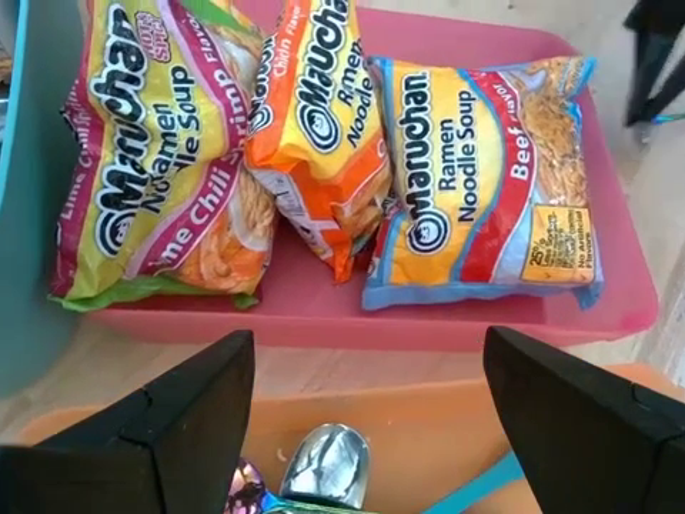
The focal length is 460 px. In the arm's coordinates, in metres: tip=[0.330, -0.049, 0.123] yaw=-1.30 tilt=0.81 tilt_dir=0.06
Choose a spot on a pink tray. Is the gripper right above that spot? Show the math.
Pink tray: at (628, 291)
Where the gripper would land: (303, 400)
Offset right in the image ~ 0.149 m
Offset up in the image ~ 0.049 m
Image right, in the arm's axes = (cos(yaw), sin(yaw)) = (cos(-1.30), sin(-1.30)) = (0.267, -0.964)
Image up, in the arm's axes = (-sin(yaw), cos(yaw)) = (0.964, 0.267)
Move = offset right * image right + offset up * image up = 0.149 * (0.267, -0.964) + 0.049 * (0.964, 0.267) = (0.087, -0.131) m
New position = tip + move = (0.330, -0.049) + (0.087, -0.131) = (0.417, -0.180) m
Length of the move = sqrt(0.087**2 + (-0.131)**2) = 0.157 m
Lined up (within 0.02 m)? 0.157 >= 0.02, so no
